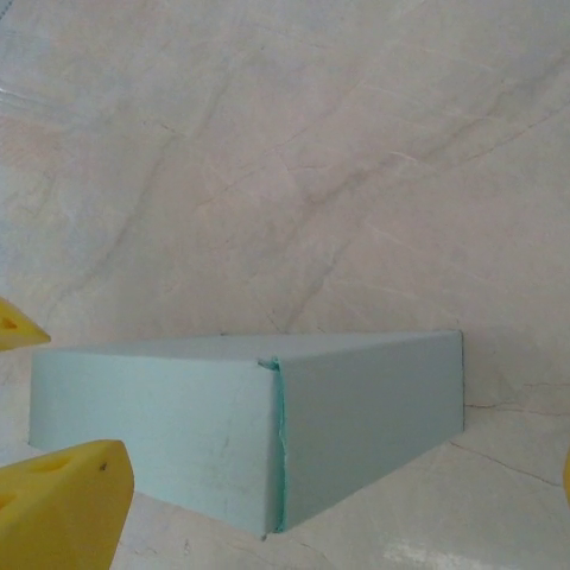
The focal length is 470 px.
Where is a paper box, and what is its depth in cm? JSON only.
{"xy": [253, 432], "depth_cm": 11.0}
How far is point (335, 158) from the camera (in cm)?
23.0
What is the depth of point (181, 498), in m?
0.125
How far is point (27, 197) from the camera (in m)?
0.490
